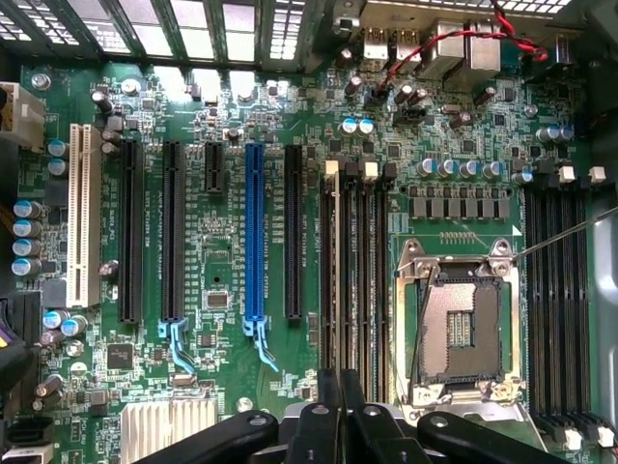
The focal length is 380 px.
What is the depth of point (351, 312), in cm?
20.6
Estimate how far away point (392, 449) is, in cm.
7.9
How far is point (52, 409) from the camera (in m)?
0.18
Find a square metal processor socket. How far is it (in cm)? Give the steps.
Position in the image: (459, 329)
Endpoints: (460, 278), (461, 382)
Span in pixels = √((461 - 460)² + (382 - 278)²) = 104 px
Real span ≈ 5.8 cm
Depth = focal length · real span / span in pixels = 380 · 5.8 / 104 = 21.2 cm
